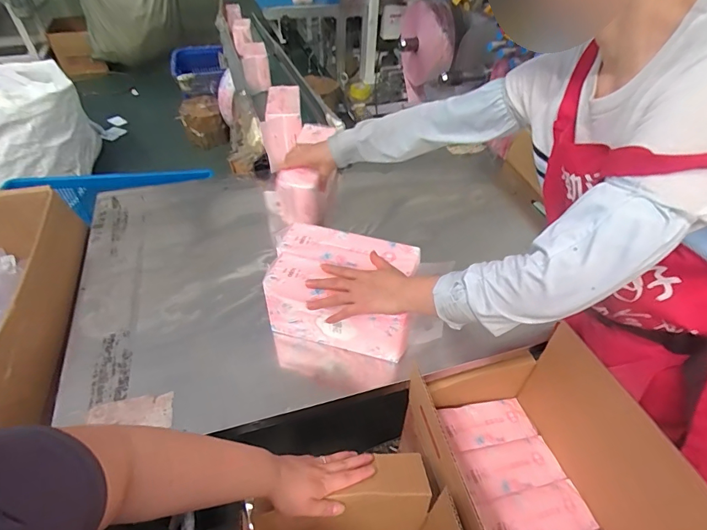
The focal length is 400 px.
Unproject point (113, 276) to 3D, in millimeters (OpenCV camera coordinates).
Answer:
(-517, 27, 872)

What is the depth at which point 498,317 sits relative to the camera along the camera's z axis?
483 mm

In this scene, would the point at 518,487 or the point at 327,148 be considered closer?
the point at 518,487

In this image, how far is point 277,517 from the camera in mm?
552

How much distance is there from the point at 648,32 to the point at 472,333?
1.683 feet

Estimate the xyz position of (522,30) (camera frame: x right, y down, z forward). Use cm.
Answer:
(27.0, -37.5, 65.7)

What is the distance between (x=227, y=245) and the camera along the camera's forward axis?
95.7 centimetres

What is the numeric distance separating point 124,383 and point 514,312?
637mm

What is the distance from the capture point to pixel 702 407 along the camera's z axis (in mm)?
521

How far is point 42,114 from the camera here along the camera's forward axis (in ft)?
6.891

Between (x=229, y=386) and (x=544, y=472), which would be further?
(x=229, y=386)

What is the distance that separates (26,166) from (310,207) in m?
2.125

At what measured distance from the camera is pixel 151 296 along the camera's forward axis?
2.820 ft

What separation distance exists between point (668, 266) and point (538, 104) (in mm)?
312

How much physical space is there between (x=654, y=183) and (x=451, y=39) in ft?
7.900

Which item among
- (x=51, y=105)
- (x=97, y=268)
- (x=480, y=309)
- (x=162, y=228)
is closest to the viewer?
(x=480, y=309)

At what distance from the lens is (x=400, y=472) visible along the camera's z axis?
598 mm

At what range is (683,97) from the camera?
0.373 meters

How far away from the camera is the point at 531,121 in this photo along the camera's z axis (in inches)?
26.06

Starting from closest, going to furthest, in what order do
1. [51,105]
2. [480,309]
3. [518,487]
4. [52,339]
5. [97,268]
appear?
[480,309], [518,487], [52,339], [97,268], [51,105]

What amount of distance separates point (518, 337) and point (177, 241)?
0.775 meters

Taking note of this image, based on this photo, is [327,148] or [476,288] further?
[327,148]

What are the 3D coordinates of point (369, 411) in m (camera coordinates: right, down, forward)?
(0.046, 0.427, 1.156)
